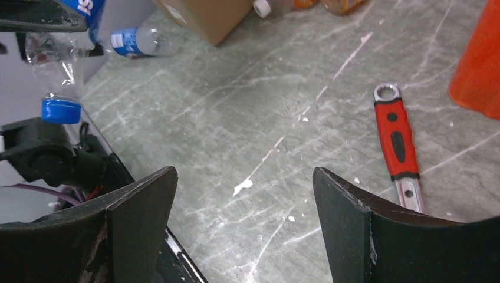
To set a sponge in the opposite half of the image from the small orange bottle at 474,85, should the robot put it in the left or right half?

left

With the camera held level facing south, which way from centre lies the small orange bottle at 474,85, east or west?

west

